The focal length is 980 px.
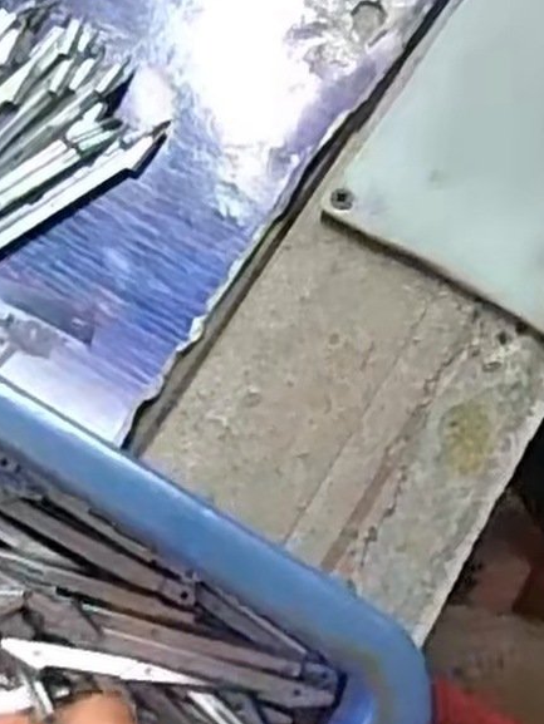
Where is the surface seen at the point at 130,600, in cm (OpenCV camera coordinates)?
(-3.8, 6.4, 28.6)

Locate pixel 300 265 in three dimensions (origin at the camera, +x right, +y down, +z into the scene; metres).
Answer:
(0.010, -0.033, 0.327)

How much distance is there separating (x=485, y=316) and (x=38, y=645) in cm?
16.3

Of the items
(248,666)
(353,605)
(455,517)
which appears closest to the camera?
(353,605)

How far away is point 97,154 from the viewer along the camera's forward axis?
12.98 inches

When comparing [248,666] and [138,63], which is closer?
[248,666]

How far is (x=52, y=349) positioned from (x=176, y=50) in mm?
111

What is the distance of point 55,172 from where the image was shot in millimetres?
329

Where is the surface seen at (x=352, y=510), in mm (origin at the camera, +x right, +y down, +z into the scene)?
(26, 45, 314)

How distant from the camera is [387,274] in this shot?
324mm

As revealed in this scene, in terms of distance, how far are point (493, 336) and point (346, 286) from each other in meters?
0.051

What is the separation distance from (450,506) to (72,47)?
0.196 meters

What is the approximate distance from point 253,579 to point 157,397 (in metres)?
0.094

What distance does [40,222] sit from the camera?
0.332 m

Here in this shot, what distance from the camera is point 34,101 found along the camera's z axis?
32.5cm

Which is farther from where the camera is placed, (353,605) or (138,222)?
(138,222)

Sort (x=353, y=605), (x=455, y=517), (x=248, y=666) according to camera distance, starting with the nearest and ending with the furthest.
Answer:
(x=353, y=605) → (x=248, y=666) → (x=455, y=517)

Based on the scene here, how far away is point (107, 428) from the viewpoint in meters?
0.320

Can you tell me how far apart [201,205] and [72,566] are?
119 millimetres

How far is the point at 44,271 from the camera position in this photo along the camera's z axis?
0.331 m

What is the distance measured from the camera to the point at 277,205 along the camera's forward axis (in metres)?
0.322

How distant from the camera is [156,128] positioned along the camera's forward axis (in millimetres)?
334
